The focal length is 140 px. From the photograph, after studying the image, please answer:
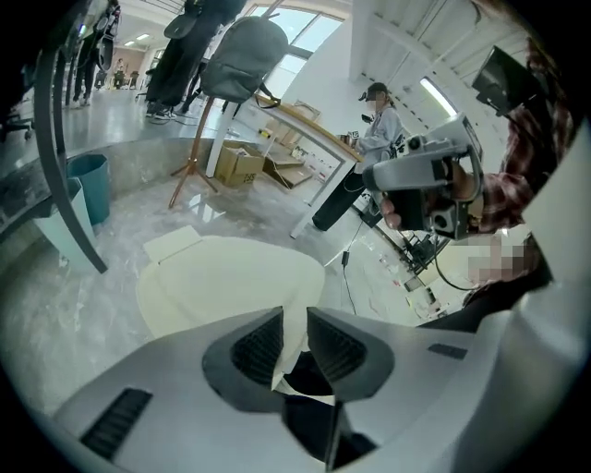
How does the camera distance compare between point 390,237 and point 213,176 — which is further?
point 390,237

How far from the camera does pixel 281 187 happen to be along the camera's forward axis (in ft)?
5.79

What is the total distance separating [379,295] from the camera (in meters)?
1.28

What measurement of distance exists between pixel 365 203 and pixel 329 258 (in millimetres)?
2867

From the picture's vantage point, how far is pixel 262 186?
1.50m

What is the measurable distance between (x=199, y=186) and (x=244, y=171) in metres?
0.40

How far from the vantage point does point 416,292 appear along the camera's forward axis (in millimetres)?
2104

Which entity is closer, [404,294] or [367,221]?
[404,294]

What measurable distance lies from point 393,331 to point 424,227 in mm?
127

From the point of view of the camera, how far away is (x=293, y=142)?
119.40 inches

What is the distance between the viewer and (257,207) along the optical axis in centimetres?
116.2

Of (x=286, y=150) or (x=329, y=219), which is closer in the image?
(x=329, y=219)

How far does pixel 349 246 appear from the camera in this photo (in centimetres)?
167.5

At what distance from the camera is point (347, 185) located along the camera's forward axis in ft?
3.73

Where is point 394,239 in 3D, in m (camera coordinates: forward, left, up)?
(3.520, -2.907, -0.063)

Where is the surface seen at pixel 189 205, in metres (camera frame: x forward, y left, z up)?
(0.769, 0.675, 0.208)

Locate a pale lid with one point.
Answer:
[217,276]

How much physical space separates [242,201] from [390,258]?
2.81m
